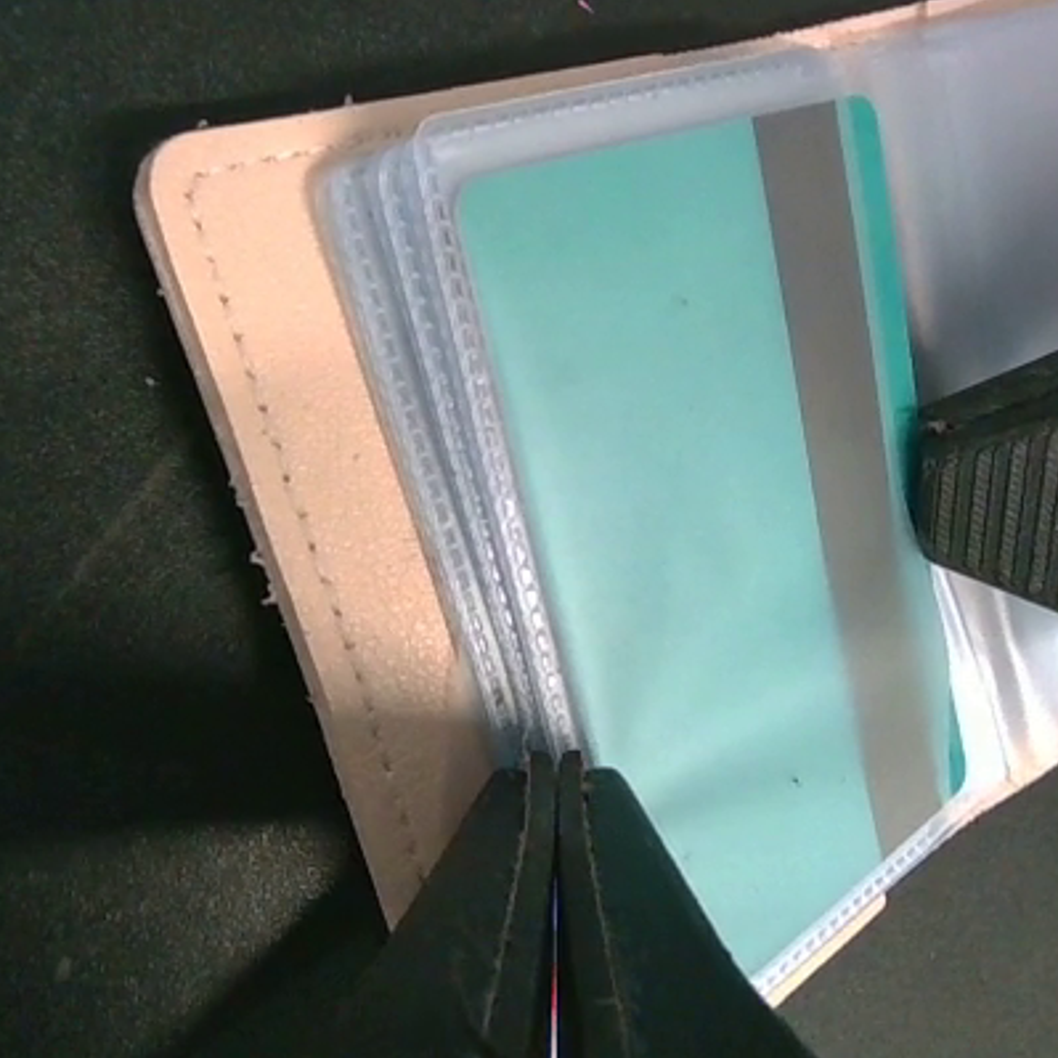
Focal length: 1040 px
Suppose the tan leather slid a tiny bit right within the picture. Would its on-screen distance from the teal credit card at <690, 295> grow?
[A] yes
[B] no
[B]

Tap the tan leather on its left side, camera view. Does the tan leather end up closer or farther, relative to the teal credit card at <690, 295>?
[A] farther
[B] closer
[B]

